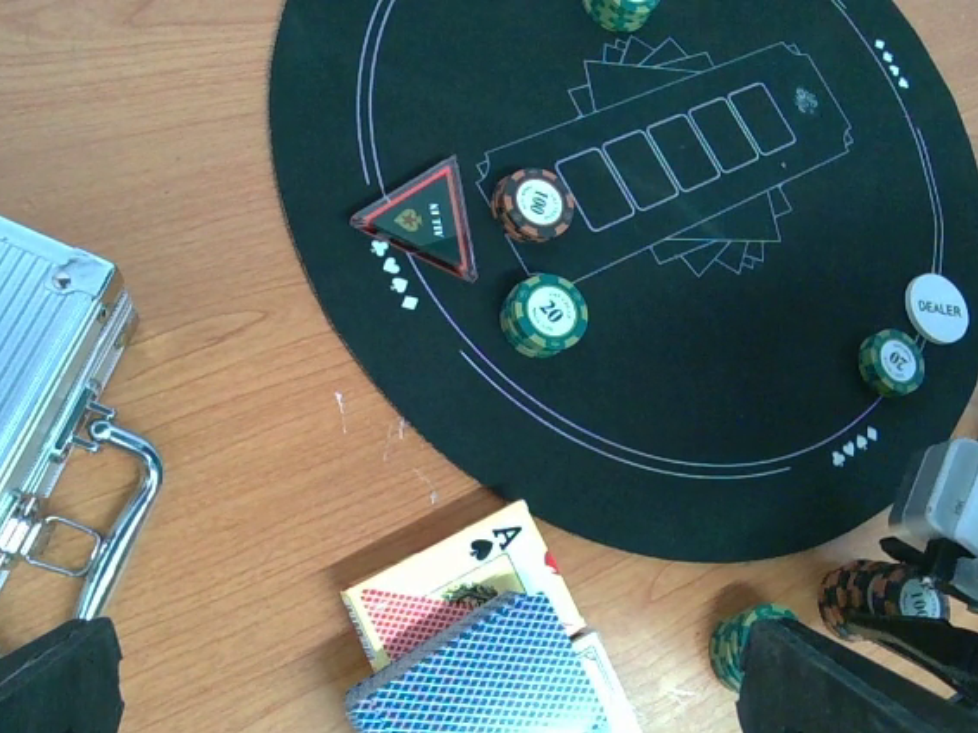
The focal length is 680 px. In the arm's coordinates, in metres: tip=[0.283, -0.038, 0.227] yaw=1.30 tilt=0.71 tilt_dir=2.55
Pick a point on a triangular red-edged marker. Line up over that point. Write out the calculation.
Triangular red-edged marker: at (422, 216)
Going straight down, the gripper lands at: (301, 605)
Gap right in the image ~ 0.054 m
Gap up in the image ~ 0.195 m
Image right, in the arm's axes = (cos(yaw), sin(yaw)) = (cos(1.30), sin(1.30)) = (0.267, 0.964)
Image up, in the arm's axes = (-sin(yaw), cos(yaw)) = (-0.964, 0.267)
Move = gap right * image right + gap up * image up = 0.054 * (0.267, 0.964) + 0.195 * (-0.964, 0.267) = (-0.174, 0.104) m
New position = tip + move = (0.283, -0.038) + (-0.174, 0.104) = (0.109, 0.066) m
Distance to move = sqrt((-0.174)**2 + 0.104**2) = 0.203 m
Already lined up (within 0.02 m)? 0.203 >= 0.02, so no
